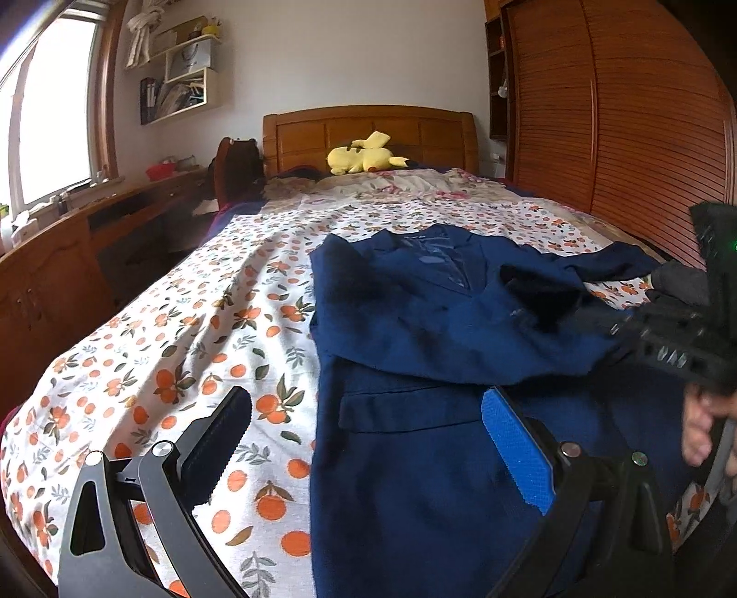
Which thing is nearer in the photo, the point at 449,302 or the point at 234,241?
the point at 449,302

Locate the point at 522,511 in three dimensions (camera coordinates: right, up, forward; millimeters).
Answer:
(113, -146, 143)

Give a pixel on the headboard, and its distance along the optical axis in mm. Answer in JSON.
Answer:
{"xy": [365, 130], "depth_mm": 1627}

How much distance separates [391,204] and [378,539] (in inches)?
41.79

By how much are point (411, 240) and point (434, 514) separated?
1.874 feet

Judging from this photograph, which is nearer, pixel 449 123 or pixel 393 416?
pixel 393 416

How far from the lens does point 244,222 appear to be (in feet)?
3.158

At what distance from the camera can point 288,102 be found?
153.5cm

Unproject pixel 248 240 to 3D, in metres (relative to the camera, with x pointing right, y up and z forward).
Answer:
(-0.352, 0.205, 0.778)

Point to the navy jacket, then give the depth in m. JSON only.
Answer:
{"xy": [441, 331], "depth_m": 0.333}

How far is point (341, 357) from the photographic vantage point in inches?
11.81

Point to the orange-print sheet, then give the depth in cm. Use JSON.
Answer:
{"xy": [184, 331], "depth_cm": 32.8}

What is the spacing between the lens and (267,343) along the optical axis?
0.343m

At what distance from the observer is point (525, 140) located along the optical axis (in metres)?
1.295

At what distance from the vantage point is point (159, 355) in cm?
28.0

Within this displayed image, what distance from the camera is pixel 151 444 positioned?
0.635 feet

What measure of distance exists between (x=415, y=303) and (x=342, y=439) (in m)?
0.232

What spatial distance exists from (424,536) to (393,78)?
2.254 metres

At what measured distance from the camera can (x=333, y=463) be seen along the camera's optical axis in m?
0.191

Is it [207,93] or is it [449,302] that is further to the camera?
[207,93]
